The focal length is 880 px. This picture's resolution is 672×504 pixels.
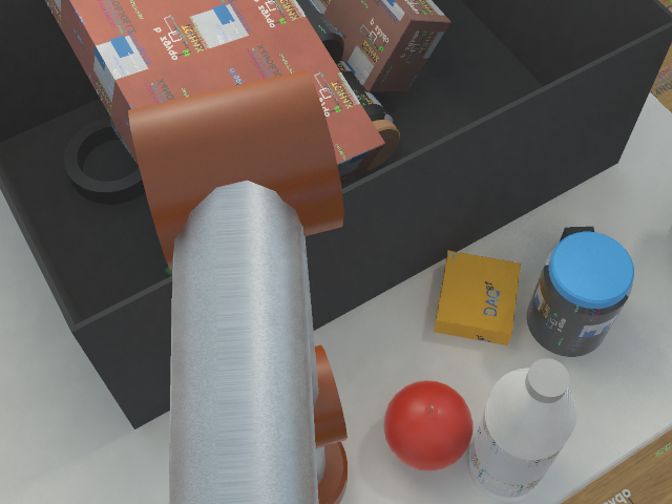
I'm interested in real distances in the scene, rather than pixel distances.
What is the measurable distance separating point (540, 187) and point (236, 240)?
63.2cm

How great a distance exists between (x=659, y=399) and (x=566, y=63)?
38.4 cm

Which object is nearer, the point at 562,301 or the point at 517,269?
the point at 562,301

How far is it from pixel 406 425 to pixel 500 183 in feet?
0.848

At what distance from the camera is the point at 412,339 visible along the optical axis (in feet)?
2.908

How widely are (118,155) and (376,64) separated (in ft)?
1.025

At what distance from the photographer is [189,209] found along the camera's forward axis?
0.362 metres

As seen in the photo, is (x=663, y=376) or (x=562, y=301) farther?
(x=663, y=376)

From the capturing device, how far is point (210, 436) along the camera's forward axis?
1.039 feet

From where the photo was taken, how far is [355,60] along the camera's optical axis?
973 millimetres

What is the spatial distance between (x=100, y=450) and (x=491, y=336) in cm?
39.4

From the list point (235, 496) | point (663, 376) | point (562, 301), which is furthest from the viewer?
point (663, 376)

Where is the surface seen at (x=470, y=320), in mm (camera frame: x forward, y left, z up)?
(865, -133, -68)

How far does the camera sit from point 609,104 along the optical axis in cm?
85.8

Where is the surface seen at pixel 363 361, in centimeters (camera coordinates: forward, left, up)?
(87.5, -2.8, -11.0)

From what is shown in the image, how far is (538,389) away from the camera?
631mm

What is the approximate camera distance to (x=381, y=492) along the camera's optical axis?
809 millimetres

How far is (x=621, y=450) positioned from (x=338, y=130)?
1.314 feet

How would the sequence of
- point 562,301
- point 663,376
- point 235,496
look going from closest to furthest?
1. point 235,496
2. point 562,301
3. point 663,376

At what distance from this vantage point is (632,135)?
39.83 inches

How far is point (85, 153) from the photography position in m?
0.999

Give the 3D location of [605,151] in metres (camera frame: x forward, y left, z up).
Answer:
(0.946, -0.291, 0.108)
